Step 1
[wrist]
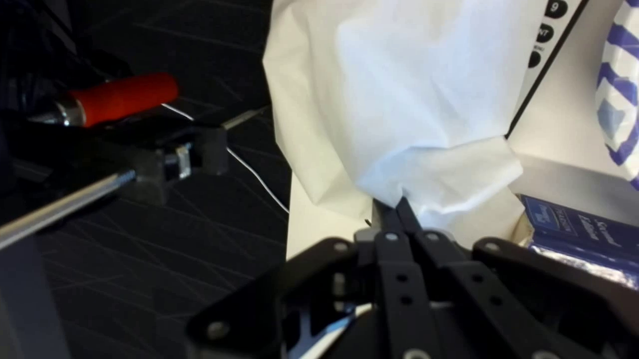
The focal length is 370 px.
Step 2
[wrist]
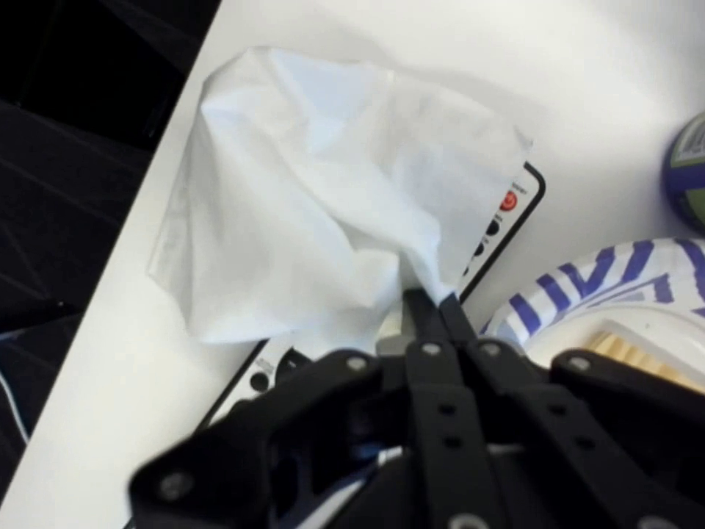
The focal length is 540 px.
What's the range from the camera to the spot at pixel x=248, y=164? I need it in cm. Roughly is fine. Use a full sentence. The spot at pixel x=248, y=164 is at a depth of 16cm.
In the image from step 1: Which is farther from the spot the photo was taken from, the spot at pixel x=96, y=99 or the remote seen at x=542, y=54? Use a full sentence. For the spot at pixel x=96, y=99 versus the remote seen at x=542, y=54, the deeper object is the spot at pixel x=96, y=99.
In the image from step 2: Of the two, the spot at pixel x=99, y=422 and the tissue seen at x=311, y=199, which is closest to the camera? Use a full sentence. Of the spot at pixel x=99, y=422 and the tissue seen at x=311, y=199, the lower depth value goes to the tissue seen at x=311, y=199.
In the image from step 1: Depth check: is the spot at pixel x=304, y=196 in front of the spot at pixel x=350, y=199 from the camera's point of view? no
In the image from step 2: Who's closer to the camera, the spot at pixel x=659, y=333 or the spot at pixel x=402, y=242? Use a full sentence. Looking at the spot at pixel x=659, y=333 and the spot at pixel x=402, y=242, what sits nearer the lens is the spot at pixel x=402, y=242.
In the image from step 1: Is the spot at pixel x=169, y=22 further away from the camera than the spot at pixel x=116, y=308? no
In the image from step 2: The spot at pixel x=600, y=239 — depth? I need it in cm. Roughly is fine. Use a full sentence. The spot at pixel x=600, y=239 sits 21cm from the camera.
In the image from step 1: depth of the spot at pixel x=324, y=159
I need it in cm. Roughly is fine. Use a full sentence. The distance from the camera to the spot at pixel x=324, y=159 is 16cm.
